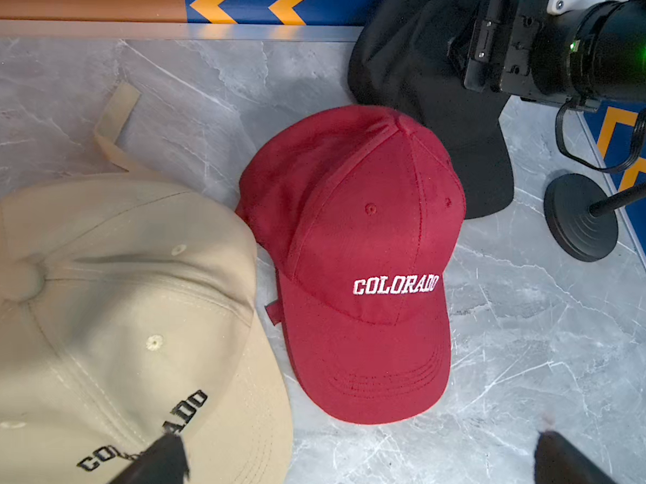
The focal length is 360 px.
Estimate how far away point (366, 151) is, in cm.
27.2
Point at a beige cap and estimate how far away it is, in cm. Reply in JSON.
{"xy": [69, 330], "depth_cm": 16.2}
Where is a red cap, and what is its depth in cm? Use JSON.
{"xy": [350, 207], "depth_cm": 26.2}
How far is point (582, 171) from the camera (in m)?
0.527
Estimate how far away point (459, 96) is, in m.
0.372
